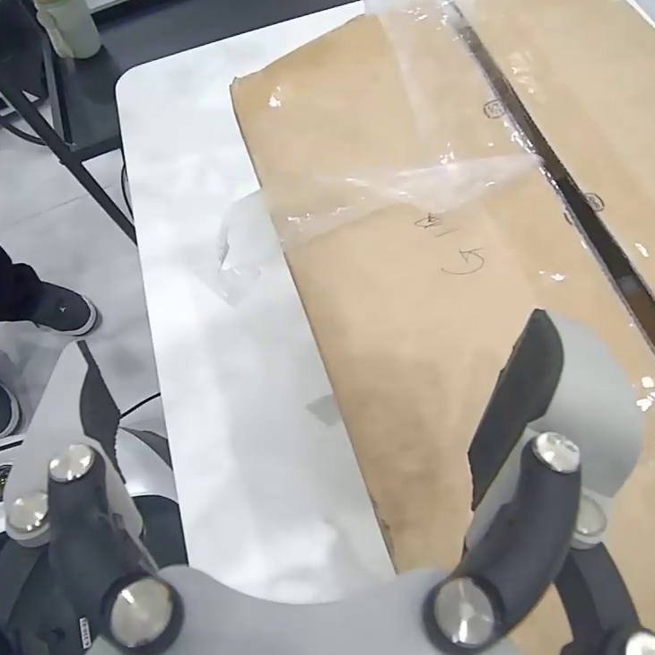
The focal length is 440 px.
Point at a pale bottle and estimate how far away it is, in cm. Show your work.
Pixel: (63, 15)
Edges: (41, 25), (85, 1)
Apparent size = sqrt((85 - 41)**2 + (25 - 1)**2) = 50 px
Real size ~ 8.5 cm
Distance = focal length * real size / apparent size = 440 * 8.5 / 50 = 74.8 cm
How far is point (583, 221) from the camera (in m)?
0.196
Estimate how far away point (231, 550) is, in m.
0.306
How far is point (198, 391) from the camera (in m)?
0.348
